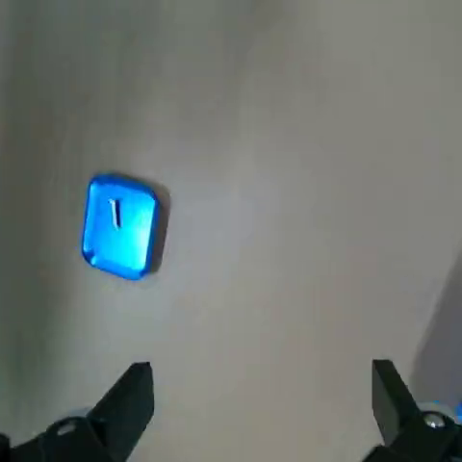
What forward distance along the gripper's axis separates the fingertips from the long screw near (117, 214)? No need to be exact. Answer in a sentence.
Moving straight along its axis, the tool tip reaches the level of the long screw near (117, 214) after 26 centimeters.
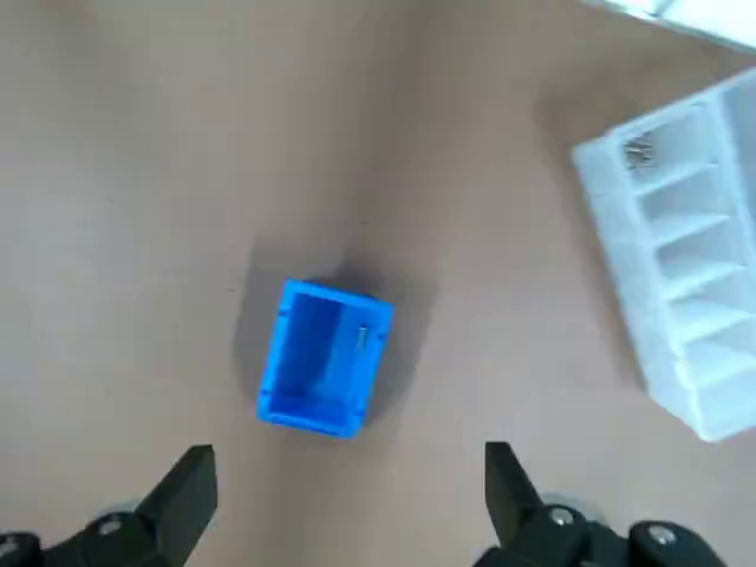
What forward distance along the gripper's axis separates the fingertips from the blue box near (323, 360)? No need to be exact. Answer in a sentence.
Moving straight along its axis, the tool tip reaches the level of the blue box near (323, 360) after 39 centimeters.
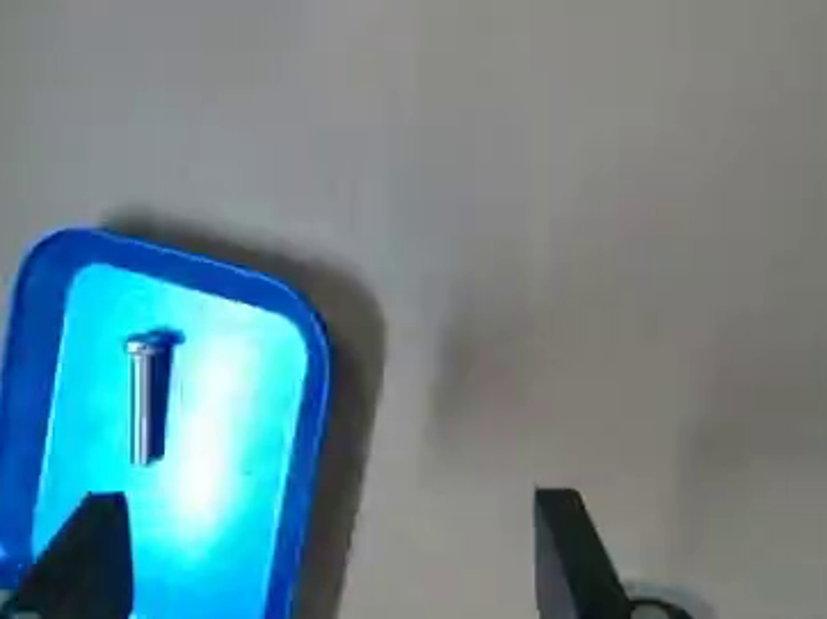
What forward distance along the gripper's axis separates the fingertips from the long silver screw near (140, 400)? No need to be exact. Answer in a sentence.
Moving straight along its axis, the tool tip reaches the level of the long silver screw near (140, 400) after 6 centimeters.
